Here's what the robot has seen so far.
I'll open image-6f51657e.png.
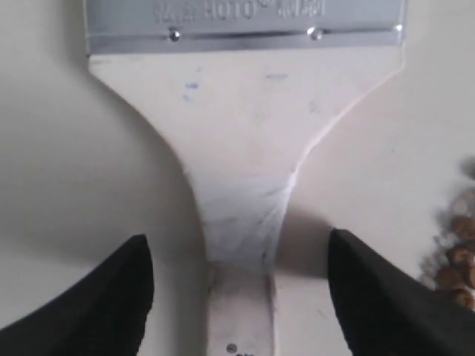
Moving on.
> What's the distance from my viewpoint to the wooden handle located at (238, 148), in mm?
About 110 millimeters
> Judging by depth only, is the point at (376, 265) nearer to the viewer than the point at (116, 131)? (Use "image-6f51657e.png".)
Yes
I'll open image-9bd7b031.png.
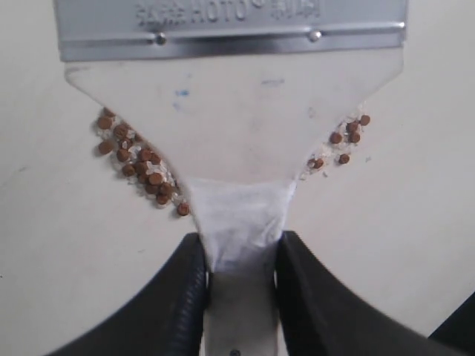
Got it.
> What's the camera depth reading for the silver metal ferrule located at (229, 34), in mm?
About 90 millimeters
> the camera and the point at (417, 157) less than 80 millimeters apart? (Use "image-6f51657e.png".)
No
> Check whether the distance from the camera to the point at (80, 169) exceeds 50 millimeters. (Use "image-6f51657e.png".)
Yes
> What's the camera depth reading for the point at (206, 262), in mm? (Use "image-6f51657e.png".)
About 128 millimeters
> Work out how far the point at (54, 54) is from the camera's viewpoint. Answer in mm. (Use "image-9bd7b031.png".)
About 192 millimeters
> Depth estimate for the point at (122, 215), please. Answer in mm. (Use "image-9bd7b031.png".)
About 224 millimeters
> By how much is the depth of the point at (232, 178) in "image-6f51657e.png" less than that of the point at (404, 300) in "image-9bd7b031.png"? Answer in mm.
199 millimeters
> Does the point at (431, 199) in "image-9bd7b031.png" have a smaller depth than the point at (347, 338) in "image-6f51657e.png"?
No
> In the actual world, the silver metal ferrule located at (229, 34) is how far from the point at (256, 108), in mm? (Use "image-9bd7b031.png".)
About 20 millimeters
